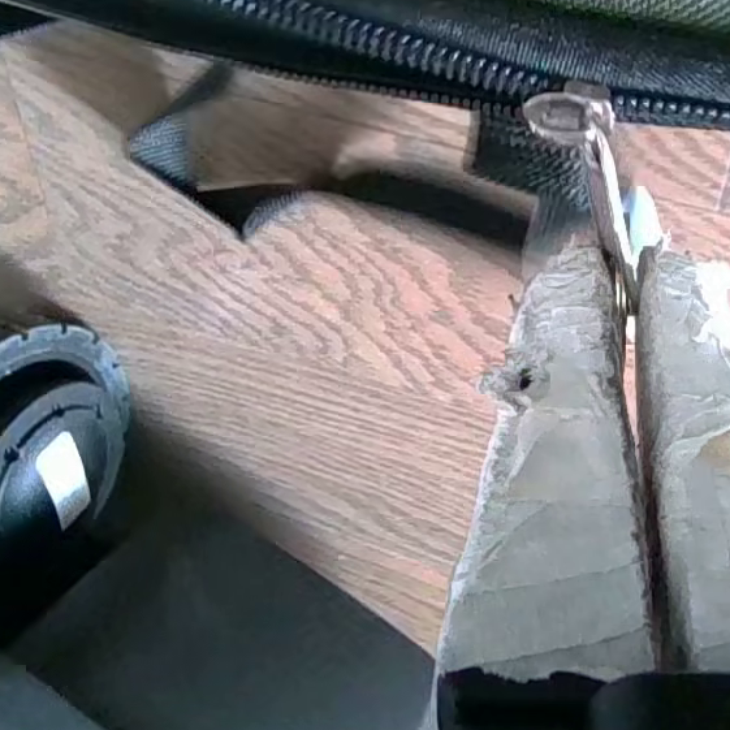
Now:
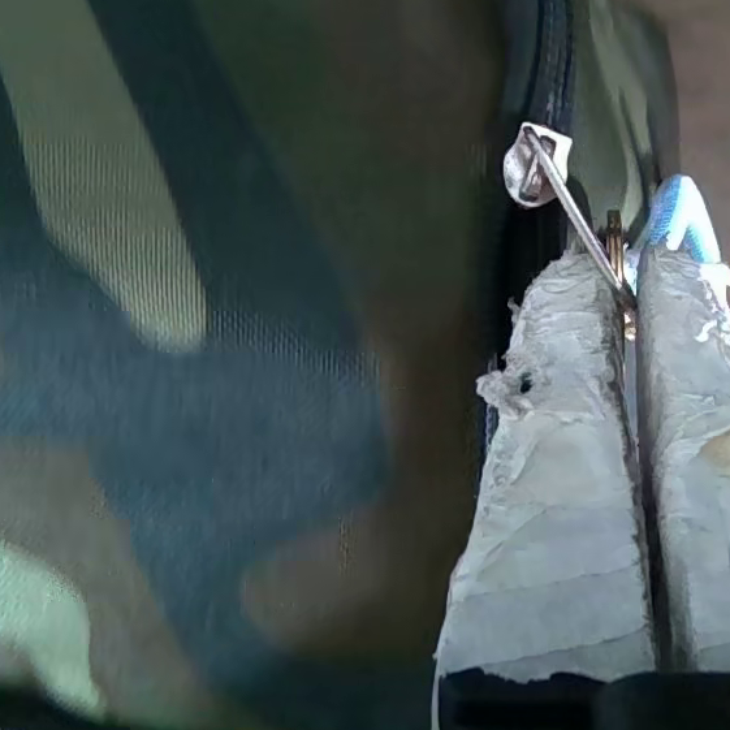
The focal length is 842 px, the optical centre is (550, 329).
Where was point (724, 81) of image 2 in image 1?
out of view
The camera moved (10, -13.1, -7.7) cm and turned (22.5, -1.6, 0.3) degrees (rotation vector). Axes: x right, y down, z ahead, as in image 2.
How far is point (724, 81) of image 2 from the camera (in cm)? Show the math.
Match in image 1: out of view, so can't triangulate
Depth ≈ 27.6 cm
